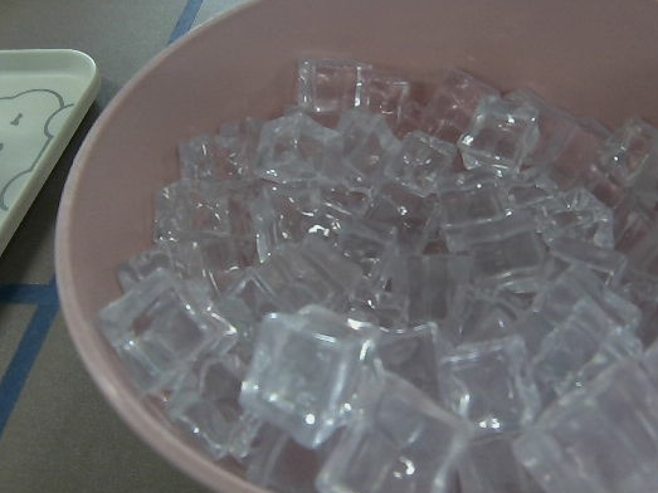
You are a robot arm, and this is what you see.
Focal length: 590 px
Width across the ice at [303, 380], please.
Close to 2.6 cm.
